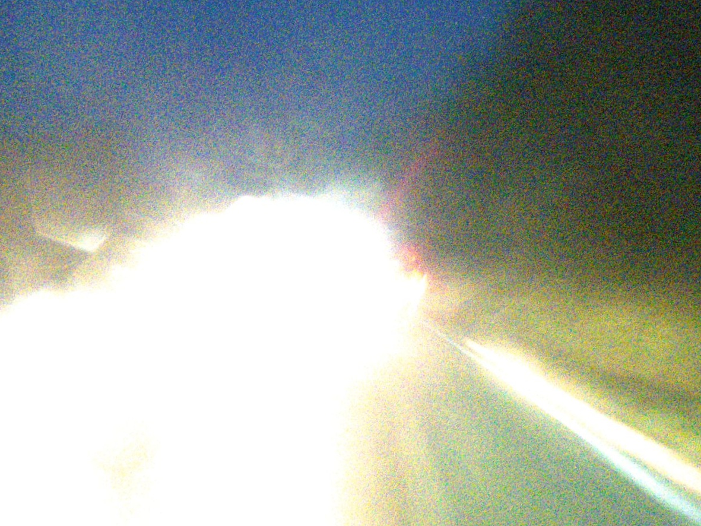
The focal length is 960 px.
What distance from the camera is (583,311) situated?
19738 millimetres

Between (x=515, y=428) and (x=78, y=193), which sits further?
(x=78, y=193)

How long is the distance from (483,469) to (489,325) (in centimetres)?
1718

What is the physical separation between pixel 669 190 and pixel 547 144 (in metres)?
13.1

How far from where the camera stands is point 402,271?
26934mm

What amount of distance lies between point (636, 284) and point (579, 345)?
2961mm

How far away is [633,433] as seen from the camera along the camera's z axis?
889 centimetres

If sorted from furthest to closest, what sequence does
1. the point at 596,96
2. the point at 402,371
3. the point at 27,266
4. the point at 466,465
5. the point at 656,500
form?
the point at 596,96 > the point at 402,371 > the point at 27,266 > the point at 466,465 > the point at 656,500

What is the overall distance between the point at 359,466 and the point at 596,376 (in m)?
6.36

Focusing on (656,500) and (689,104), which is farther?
(689,104)

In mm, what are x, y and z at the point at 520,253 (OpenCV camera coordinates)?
(7462, -397, 41715)

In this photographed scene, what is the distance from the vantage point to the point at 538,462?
7.97 m

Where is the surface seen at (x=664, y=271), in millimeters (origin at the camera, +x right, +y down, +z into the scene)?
(6438, 165, 19401)

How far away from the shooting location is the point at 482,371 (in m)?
15.0

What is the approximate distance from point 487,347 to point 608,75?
10008 mm

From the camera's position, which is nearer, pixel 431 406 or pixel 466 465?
pixel 466 465

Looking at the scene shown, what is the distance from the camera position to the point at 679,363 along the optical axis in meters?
12.1

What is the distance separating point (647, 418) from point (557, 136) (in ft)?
80.1

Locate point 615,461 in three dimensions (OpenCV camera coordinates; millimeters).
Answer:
(2278, 1625, 8123)

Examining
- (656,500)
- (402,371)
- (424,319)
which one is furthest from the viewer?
(424,319)

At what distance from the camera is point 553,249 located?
35.1m

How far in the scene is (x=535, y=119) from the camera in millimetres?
35552

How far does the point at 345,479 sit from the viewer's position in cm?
722
